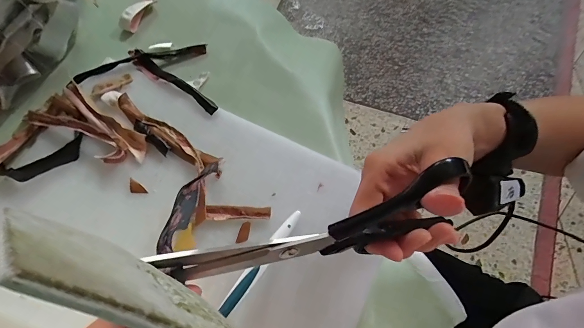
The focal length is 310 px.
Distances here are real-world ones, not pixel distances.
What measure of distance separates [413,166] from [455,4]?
4.662 feet

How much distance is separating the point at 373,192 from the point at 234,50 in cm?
25.3

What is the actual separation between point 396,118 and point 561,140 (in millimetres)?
817

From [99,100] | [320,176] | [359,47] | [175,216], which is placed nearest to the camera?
[175,216]

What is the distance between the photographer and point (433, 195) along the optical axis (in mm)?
165

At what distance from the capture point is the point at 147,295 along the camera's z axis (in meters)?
0.080

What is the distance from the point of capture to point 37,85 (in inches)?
14.33

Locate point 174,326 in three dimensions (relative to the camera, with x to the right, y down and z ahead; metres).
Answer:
(-0.028, 0.039, 0.074)

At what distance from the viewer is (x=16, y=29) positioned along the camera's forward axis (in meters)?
0.320

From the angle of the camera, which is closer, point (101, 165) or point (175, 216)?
point (175, 216)

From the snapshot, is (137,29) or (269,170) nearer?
(269,170)

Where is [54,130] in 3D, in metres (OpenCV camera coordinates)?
(-0.261, -0.037, 0.339)

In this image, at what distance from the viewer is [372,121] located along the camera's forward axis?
3.605ft

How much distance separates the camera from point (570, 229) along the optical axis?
95.1cm

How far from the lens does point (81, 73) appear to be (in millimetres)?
360

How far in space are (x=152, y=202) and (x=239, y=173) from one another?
3.50 inches

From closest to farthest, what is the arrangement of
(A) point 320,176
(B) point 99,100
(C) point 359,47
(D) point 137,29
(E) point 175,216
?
1. (E) point 175,216
2. (A) point 320,176
3. (B) point 99,100
4. (D) point 137,29
5. (C) point 359,47

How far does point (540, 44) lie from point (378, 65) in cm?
61.6

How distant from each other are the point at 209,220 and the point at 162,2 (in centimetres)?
30.4

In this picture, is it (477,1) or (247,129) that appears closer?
(247,129)

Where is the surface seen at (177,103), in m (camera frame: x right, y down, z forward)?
(-0.126, -0.067, 0.340)

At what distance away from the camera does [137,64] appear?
0.360m

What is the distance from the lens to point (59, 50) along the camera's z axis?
0.366 meters
